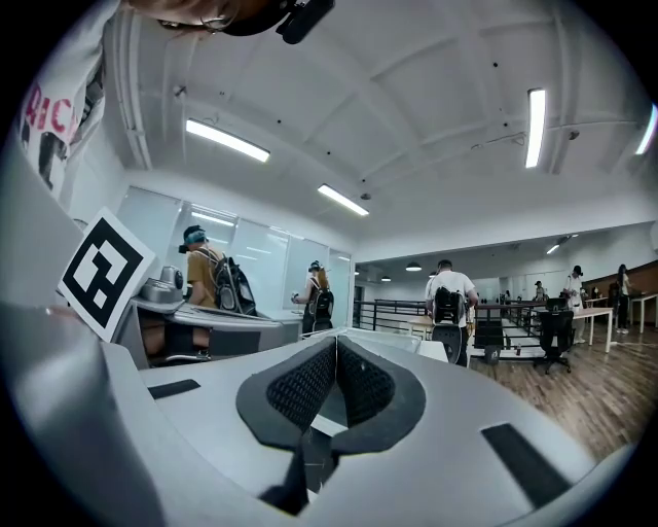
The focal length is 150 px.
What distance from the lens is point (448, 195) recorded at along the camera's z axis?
9.135 feet

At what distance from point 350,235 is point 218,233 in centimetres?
334.0

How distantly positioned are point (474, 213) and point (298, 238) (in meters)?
3.83

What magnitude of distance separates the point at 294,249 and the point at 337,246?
129.0 cm

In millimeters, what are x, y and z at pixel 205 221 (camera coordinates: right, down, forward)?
(-2380, -738, 2274)

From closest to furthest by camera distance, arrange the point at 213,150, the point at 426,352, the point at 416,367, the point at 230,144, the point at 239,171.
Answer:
the point at 416,367
the point at 426,352
the point at 230,144
the point at 213,150
the point at 239,171

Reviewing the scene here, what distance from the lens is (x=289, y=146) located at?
233.7 centimetres

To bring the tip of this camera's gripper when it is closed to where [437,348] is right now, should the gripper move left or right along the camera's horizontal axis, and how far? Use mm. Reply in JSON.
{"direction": "right", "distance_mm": 324}

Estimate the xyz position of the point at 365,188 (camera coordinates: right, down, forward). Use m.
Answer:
(0.691, -1.749, 3.452)

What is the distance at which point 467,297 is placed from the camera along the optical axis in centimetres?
136.1

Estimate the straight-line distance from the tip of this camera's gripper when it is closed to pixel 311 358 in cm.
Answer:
3.1

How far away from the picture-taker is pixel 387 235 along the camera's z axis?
3.90 meters

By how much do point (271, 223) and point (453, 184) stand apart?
3917mm

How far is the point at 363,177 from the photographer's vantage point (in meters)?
3.24

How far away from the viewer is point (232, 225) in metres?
2.61

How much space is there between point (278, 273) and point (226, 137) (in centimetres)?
244.5

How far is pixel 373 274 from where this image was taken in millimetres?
4871

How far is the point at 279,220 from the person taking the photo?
322.5 cm

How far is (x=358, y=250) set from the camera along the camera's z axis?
4.51m

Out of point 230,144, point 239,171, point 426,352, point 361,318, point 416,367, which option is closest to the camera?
point 416,367

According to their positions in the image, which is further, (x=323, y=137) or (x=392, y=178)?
(x=392, y=178)

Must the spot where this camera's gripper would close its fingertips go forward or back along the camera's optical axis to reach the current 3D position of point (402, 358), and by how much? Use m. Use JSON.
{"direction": "back", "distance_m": 0.035}

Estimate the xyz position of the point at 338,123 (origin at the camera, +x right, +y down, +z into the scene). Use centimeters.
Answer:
(3.8, -227.8, 203.1)

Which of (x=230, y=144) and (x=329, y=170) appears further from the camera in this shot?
(x=329, y=170)

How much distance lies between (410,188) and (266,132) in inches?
122.17

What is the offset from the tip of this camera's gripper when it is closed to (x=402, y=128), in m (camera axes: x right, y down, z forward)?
(1.096, -2.268, 1.861)

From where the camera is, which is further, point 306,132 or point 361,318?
point 361,318
